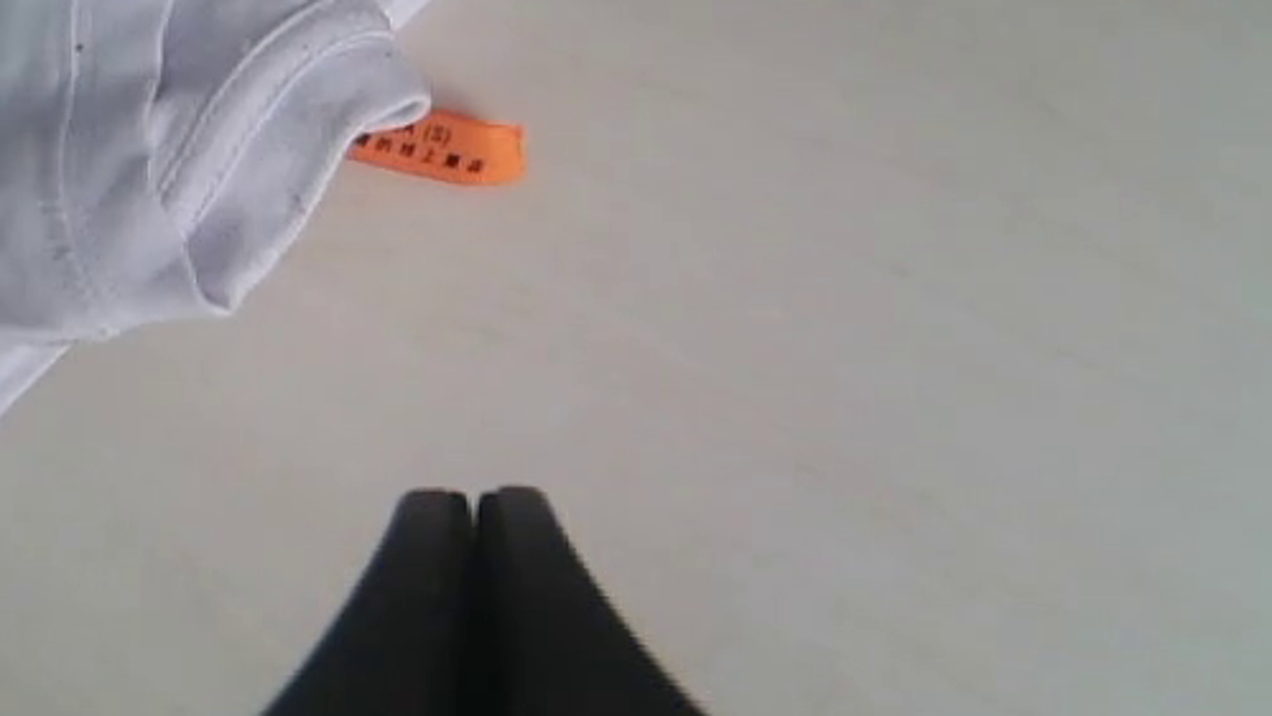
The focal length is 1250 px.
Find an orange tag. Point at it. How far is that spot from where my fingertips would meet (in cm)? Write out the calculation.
Where the fingertips would meet: at (457, 569), depth ~ 12.0 cm
Orange tag: at (457, 149), depth ~ 24.1 cm
Ahead = object depth - fingertip depth = 24.1 - 12.0 = 12.1 cm
Right of the fingertips ~ -0.1 cm
Down from the fingertips ~ -4.9 cm
Straight-line distance = sqrt(ahead**2 + right**2 + down**2) = sqrt(12.1**2 + (-0.1)**2 + (-4.9)**2) = 13.1 cm
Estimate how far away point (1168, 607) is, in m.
0.21
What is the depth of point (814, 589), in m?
0.22
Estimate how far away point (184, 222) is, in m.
0.25
